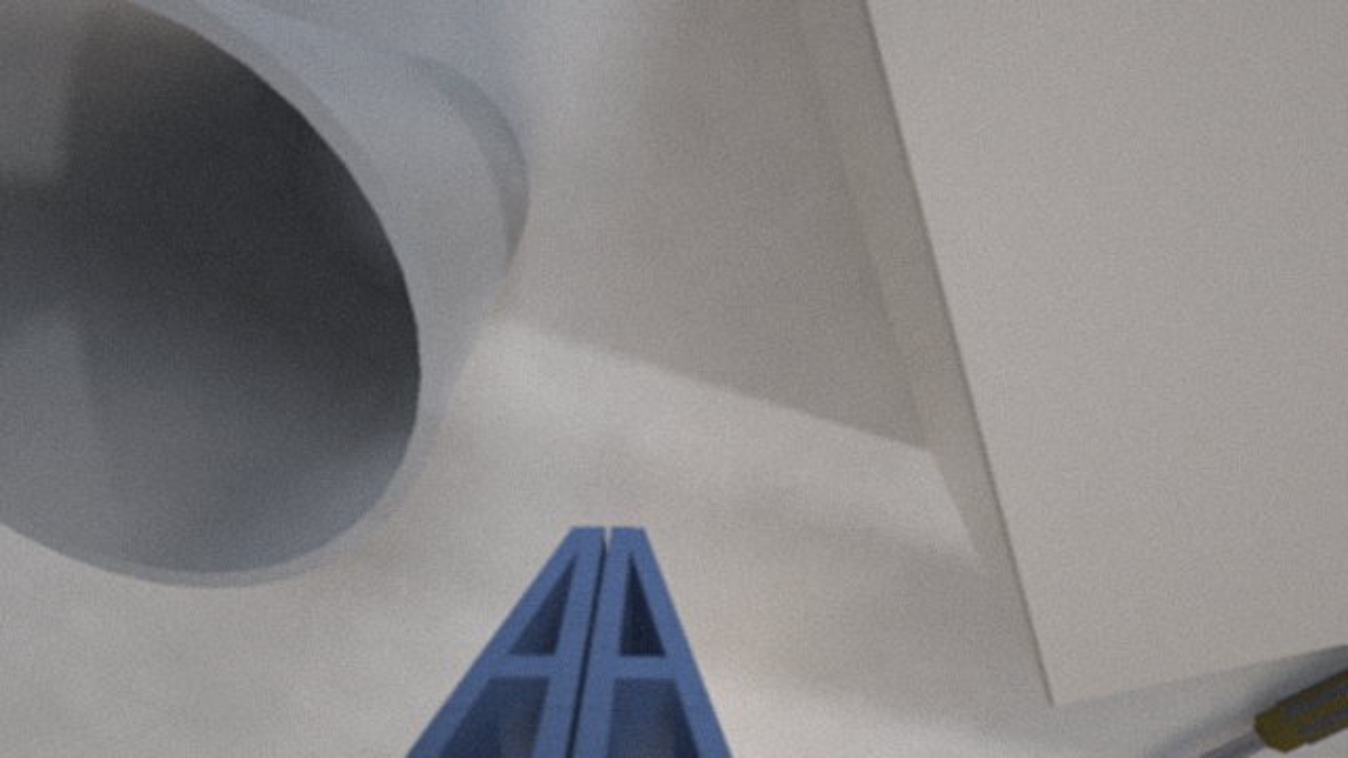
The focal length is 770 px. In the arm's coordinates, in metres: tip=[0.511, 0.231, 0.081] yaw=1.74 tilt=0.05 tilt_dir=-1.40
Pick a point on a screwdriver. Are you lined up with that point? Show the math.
Screwdriver: at (1294, 721)
Where the gripper would land: (670, 304)
Offset right in the picture ≈ 0.192 m
Offset up in the picture ≈ -0.126 m
Picture right, in the arm's axes = (cos(yaw), sin(yaw)) = (cos(1.74), sin(1.74)) = (-0.168, 0.986)
Picture up, in the arm's axes = (-sin(yaw), cos(yaw)) = (-0.986, -0.168)
Move = offset right * picture right + offset up * picture up = 0.192 * (-0.168, 0.986) + (-0.126) * (-0.986, -0.168) = (0.092, 0.210) m
Goal = tip + move = (0.511, 0.231) + (0.092, 0.210) = (0.603, 0.441) m
Distance to move = sqrt(0.092^2 + 0.210^2) = 0.229 m
Lined up (within 0.02 m)? 0.229 >= 0.02, so no
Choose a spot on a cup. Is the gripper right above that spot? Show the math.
Cup: at (232, 281)
Where the gripper would land: (670, 304)
Offset right in the picture ≈ -0.095 m
Offset up in the picture ≈ 0.016 m
Picture right, in the arm's axes = (cos(yaw), sin(yaw)) = (cos(1.74), sin(1.74)) = (-0.168, 0.986)
Picture up, in the arm's axes = (-sin(yaw), cos(yaw)) = (-0.986, -0.168)
Move = offset right * picture right + offset up * picture up = -0.095 * (-0.168, 0.986) + 0.016 * (-0.986, -0.168) = (0.000, -0.096) m
Goal = tip + move = (0.511, 0.231) + (0.000, -0.096) = (0.511, 0.135) m
Distance to move = sqrt(0.000^2 + (-0.096)^2) = 0.096 m
Lined up (within 0.02 m)? 0.096 >= 0.02, so no
